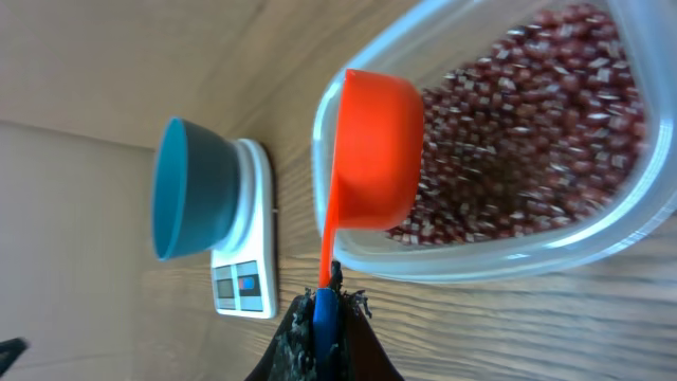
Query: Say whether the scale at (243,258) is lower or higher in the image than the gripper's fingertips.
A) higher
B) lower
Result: A) higher
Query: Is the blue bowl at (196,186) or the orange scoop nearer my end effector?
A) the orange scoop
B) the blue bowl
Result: A) the orange scoop
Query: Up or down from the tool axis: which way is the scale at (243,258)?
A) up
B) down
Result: B) down
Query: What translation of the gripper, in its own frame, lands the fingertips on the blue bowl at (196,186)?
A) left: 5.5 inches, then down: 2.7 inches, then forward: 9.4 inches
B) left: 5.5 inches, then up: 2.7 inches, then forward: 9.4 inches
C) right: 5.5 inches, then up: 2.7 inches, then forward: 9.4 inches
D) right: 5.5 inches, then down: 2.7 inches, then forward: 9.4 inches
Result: A) left: 5.5 inches, then down: 2.7 inches, then forward: 9.4 inches
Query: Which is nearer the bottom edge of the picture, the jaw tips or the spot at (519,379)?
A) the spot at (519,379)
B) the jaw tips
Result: A) the spot at (519,379)
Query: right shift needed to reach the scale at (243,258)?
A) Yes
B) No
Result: B) No
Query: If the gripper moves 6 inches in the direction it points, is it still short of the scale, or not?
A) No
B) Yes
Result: B) Yes
